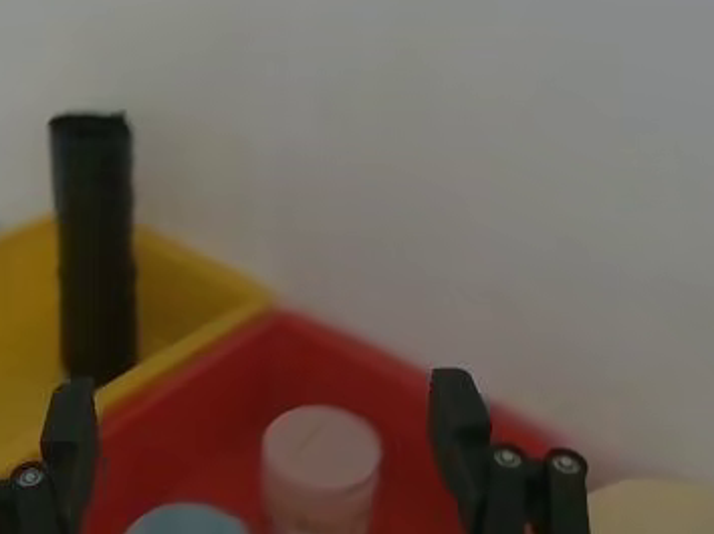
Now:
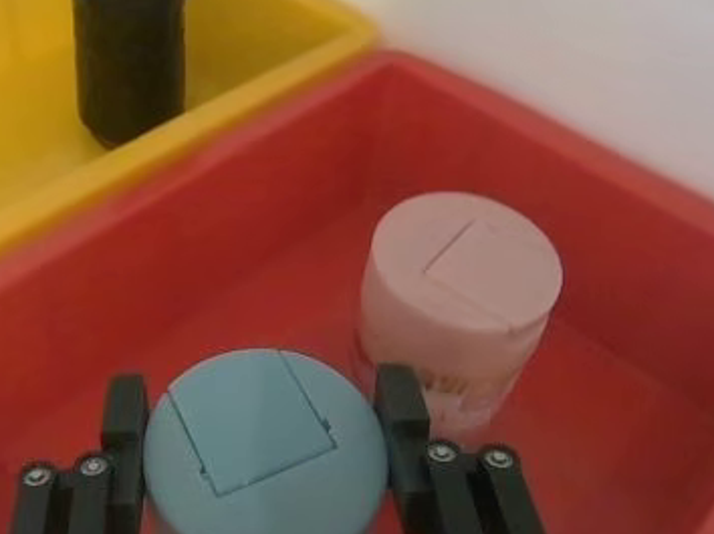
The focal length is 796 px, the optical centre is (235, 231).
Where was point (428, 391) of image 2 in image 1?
[302, 532]
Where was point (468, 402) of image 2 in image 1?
out of view
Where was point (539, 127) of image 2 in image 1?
[375, 360]
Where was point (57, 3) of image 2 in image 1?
[40, 281]
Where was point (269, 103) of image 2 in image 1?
[197, 353]
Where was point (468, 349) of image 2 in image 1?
[325, 502]
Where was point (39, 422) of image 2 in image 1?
out of view
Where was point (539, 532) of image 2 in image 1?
on the gripper
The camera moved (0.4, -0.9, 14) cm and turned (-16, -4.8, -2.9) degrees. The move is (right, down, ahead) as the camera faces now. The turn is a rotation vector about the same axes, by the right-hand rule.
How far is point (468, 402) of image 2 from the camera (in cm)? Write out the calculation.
Same point in image 1: out of view, so can't triangulate
Estimated depth ≈ 21.0 cm
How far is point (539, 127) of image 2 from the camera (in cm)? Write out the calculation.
Same point in image 1: (375, 360)
Lens distortion: small
With the camera's turn undone = (375, 360) rotated by (16, 4.8, 2.9) degrees = (443, 145)
Parallax in x = 443 − 539 = -96 px
Pixels from centre = 443 − 235 = 208 px
Depth = (focal length × move right − pixels from centre × move ahead) ÷ parallax = (796 × 0.4 − 208 × 14) ÷ (-96) = (318.4 − 2912) ÷ (-96) = -2593.6 ÷ (-96) = 27.0 cm
